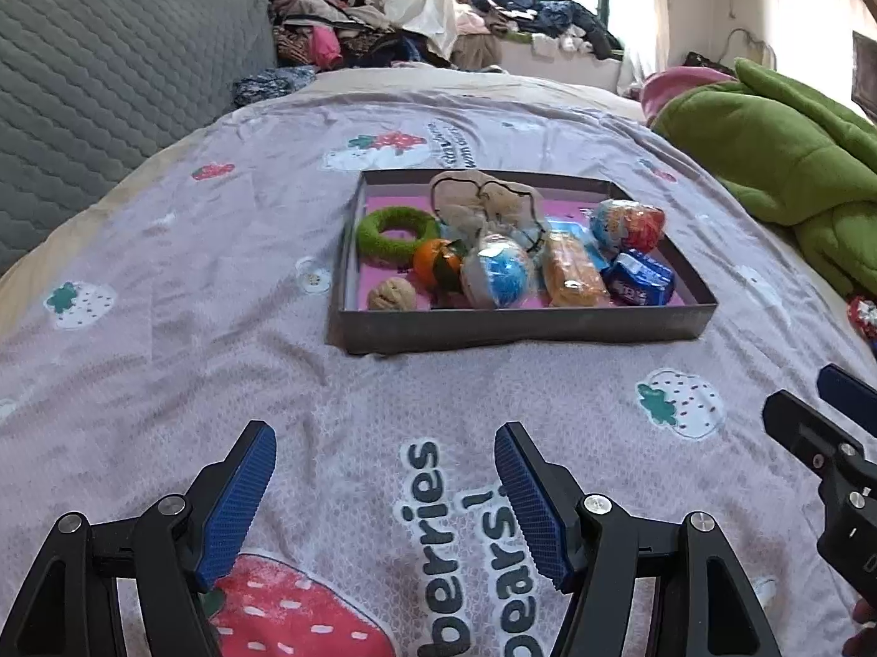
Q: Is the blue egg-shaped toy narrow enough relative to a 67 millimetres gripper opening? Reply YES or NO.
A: YES
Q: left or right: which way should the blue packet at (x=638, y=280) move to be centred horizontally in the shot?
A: left
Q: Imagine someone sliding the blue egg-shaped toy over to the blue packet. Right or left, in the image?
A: right
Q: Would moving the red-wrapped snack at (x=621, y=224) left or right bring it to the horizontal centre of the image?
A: left
